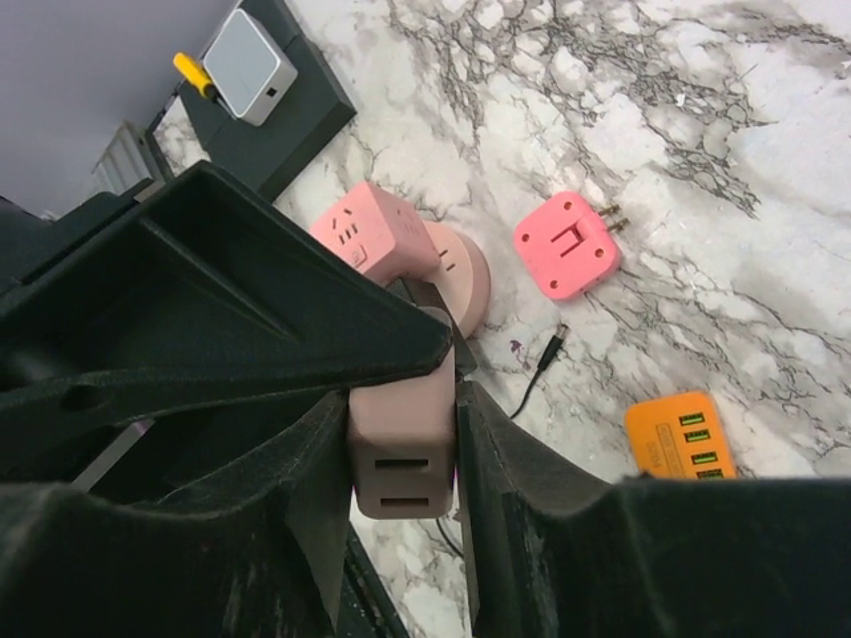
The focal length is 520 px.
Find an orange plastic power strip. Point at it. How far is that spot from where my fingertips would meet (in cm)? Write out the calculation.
Where the fingertips would meet: pixel (409, 391), depth ≈ 14.9 cm
Orange plastic power strip: pixel (678, 441), depth ≈ 29.4 cm
Ahead = object depth - fingertip depth = 29.4 - 14.9 = 14.5 cm
Right of the fingertips ≈ 14.7 cm
Down from the fingertips ≈ 4.8 cm
Total distance = sqrt(ahead^2 + right^2 + down^2) = sqrt(14.5^2 + 14.7^2 + 4.8^2) = 21.2 cm
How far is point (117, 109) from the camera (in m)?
0.67
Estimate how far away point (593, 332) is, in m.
0.35
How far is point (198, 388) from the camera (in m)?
0.12
